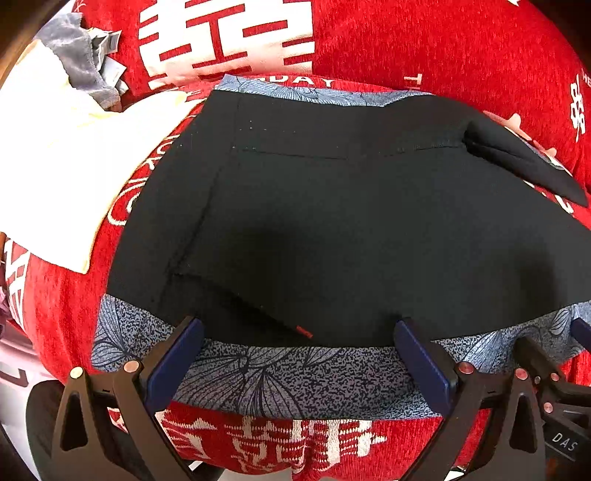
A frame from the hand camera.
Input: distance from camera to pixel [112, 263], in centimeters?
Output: 12.4 centimeters
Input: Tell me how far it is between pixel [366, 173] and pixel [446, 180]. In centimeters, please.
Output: 6.5 centimeters
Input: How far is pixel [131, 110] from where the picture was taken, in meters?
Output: 0.237 meters
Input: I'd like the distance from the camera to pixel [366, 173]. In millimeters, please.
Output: 159 millimeters
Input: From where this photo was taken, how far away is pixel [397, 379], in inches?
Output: 3.5 inches
